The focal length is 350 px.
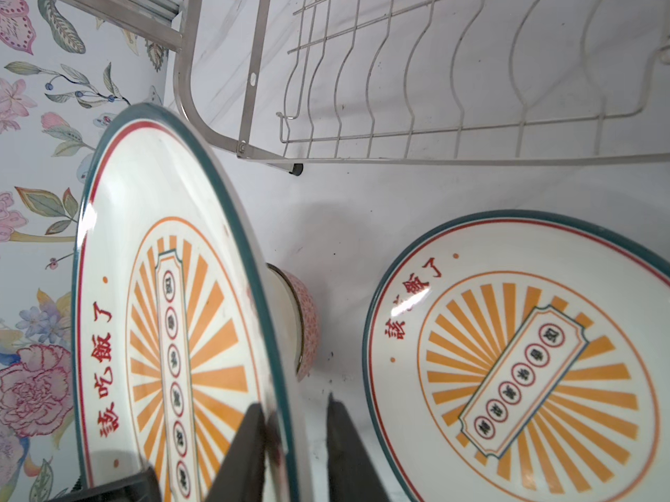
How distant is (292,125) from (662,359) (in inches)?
13.68

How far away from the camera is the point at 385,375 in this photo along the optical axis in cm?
28.5

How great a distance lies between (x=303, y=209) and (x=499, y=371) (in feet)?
0.749

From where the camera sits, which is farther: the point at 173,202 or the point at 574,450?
the point at 574,450

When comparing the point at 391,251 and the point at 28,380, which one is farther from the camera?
the point at 28,380

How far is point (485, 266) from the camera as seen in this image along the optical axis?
0.803ft

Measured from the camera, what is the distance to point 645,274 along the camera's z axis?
187mm

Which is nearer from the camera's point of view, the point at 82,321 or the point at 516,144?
the point at 82,321

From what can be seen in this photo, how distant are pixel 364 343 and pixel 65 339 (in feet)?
2.101

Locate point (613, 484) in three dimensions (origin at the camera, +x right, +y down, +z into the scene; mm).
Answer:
(136, 108, 206)

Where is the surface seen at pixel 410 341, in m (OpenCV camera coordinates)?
(0.054, 0.062, 0.279)

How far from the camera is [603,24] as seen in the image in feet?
0.724

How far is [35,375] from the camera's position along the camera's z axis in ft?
1.967

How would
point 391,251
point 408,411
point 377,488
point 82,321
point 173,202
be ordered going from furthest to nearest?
point 391,251 → point 408,411 → point 82,321 → point 173,202 → point 377,488

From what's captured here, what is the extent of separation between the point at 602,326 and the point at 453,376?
91 mm

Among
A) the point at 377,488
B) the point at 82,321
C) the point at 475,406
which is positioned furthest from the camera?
the point at 475,406

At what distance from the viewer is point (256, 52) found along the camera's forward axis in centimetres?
31.8

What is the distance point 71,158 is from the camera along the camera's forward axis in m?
0.604

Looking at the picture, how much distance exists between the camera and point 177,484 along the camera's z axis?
15.5 centimetres

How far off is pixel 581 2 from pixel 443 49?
0.284ft

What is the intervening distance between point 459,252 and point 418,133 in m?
0.103

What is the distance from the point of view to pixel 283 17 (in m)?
0.423

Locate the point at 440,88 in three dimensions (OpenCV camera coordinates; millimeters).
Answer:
(82, -123, 285)
